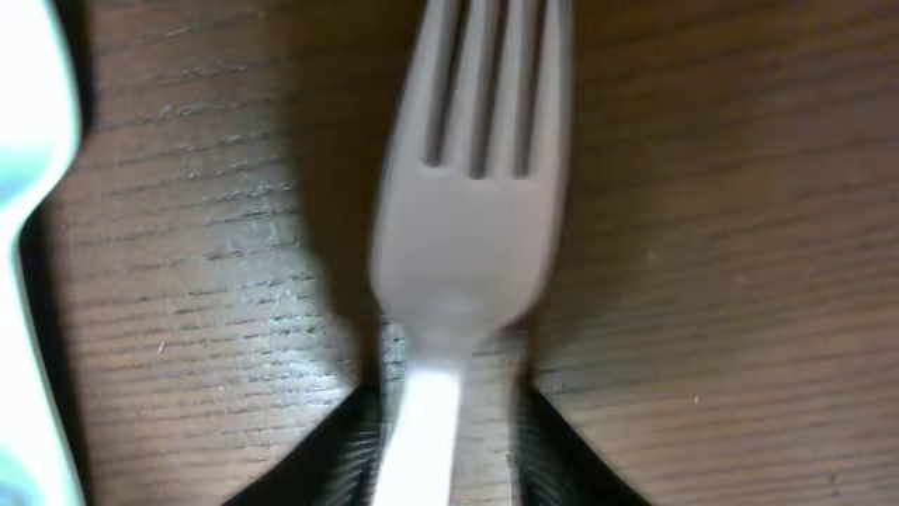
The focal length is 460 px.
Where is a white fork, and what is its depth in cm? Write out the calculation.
Position in the image: (467, 226)
Edges: (375, 238), (550, 264)
Size in the image = √((550 - 375)² + (264 - 238)²) = 177 px
Real size ≈ 3.1 cm
Distance from the camera = focal length × real size / size in the image = 460 × 3.1 / 177 = 8.1 cm
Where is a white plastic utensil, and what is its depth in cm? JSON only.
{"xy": [38, 99], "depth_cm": 6.5}
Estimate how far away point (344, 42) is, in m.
0.065
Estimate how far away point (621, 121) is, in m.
0.070
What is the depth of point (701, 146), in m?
0.072
